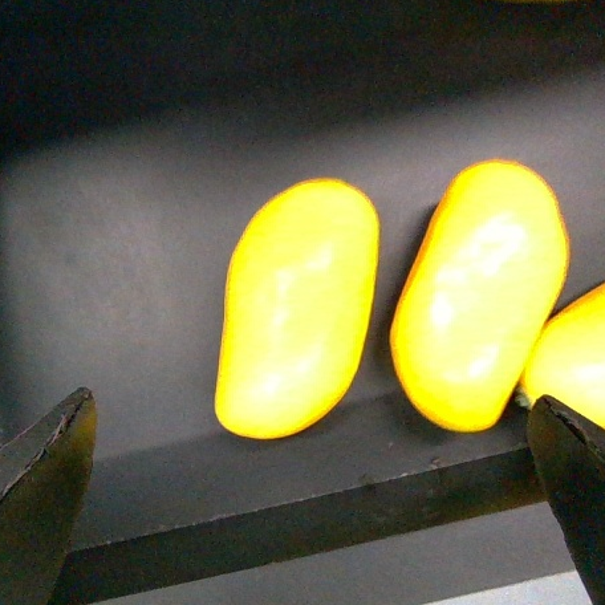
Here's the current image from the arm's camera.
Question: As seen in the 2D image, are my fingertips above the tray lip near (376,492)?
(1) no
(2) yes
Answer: (2)

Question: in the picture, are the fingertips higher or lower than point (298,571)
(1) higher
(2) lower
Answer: (1)

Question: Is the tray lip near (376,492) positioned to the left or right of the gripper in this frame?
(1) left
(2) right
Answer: (2)

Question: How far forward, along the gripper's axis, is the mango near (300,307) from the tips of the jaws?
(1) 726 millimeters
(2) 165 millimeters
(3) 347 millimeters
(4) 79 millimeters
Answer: (4)

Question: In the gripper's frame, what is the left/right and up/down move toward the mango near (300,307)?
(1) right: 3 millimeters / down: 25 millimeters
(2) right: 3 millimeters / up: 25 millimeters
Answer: (1)

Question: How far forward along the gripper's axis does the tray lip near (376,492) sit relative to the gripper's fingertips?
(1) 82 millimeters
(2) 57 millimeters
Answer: (2)

